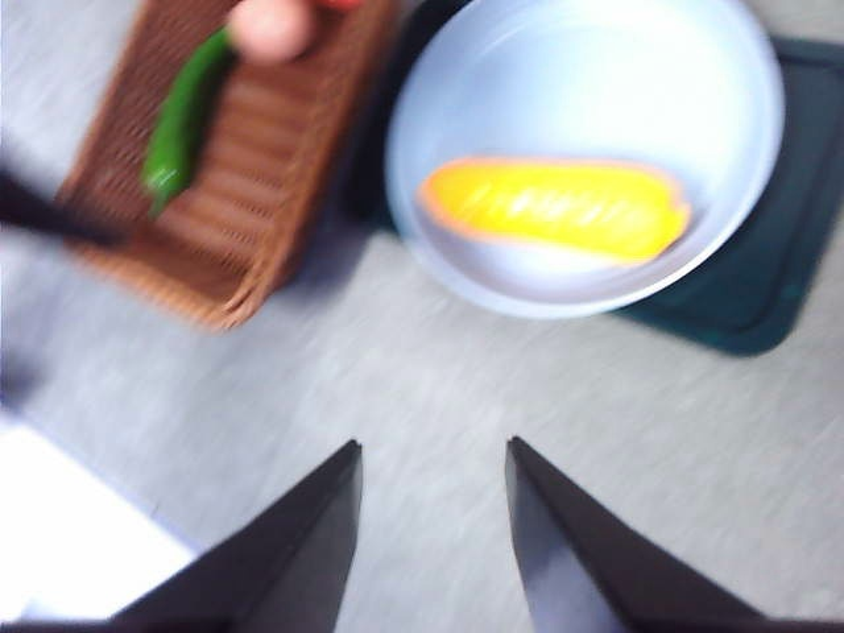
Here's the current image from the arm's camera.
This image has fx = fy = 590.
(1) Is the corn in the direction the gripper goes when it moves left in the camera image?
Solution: no
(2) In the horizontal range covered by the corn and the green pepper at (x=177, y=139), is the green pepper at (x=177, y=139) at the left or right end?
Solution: left
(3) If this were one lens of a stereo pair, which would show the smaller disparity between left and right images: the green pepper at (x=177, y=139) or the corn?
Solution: the green pepper
